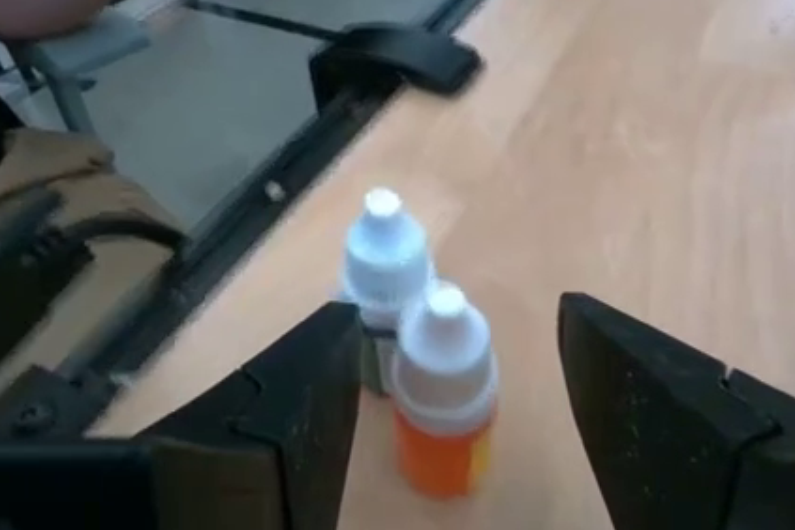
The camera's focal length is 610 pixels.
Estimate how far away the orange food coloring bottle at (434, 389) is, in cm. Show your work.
Physical span: about 1.6 cm
Opposite edges: (393, 389), (497, 389)
Span in the image = 497 - 393 = 104 px
Depth = focal length * physical span / span in the image = 610 * 1.6 / 104 = 9.4 cm
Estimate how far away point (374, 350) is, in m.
0.118
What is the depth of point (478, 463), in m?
0.110
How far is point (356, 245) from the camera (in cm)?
10.7
